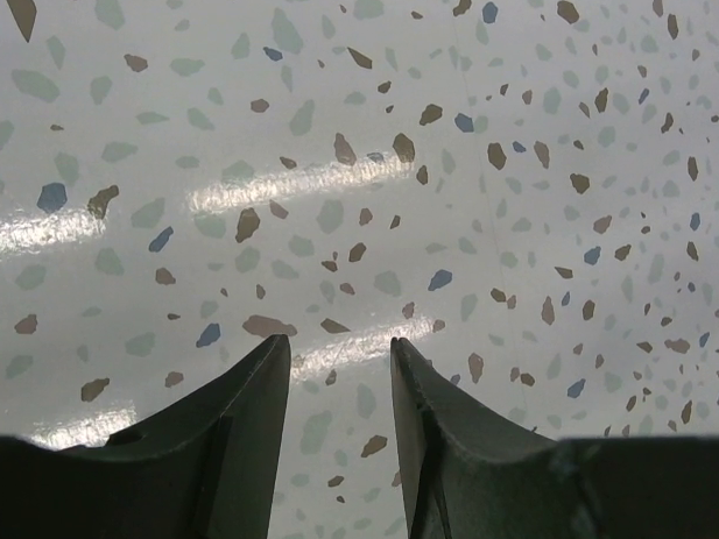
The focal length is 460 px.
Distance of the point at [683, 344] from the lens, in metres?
0.383 metres
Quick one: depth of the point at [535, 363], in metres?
0.329 metres
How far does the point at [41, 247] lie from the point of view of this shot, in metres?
0.224 metres
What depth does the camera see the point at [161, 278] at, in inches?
9.6 inches
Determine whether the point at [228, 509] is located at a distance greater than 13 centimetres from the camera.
no
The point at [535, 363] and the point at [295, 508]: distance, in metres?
0.192 metres
